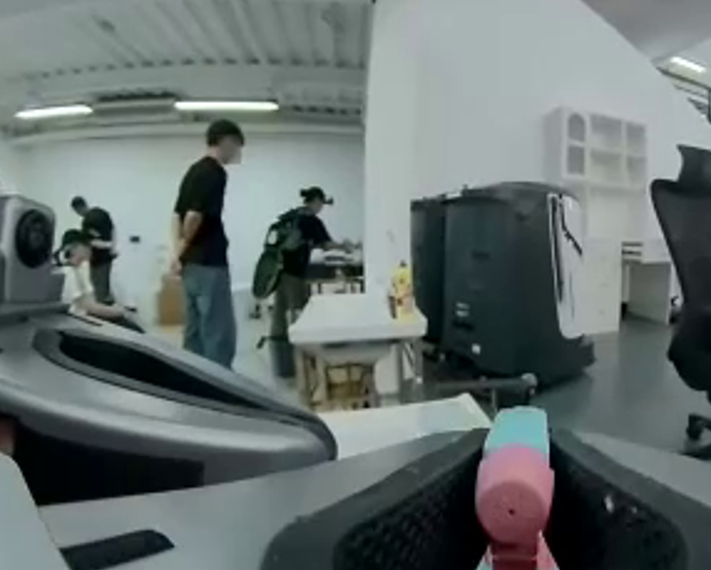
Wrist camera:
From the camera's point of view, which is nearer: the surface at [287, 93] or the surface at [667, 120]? surface at [667, 120]
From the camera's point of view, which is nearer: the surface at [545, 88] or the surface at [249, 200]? surface at [545, 88]
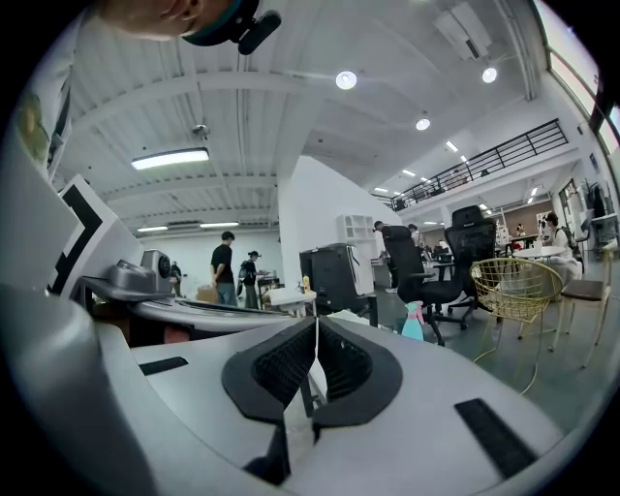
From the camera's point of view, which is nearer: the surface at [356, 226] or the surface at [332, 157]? surface at [356, 226]
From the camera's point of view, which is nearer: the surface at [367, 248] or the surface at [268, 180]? surface at [268, 180]
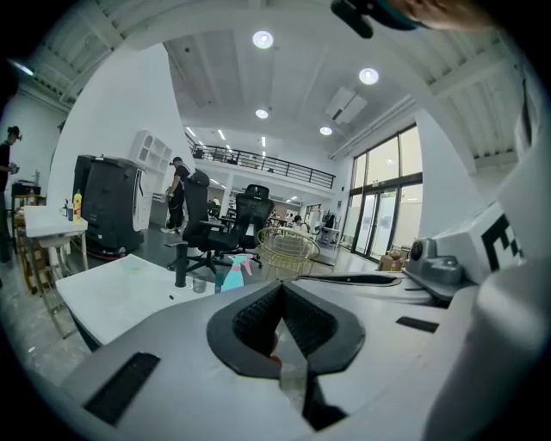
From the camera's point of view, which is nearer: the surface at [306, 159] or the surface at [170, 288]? surface at [170, 288]
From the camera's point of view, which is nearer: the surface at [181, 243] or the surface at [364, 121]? surface at [181, 243]
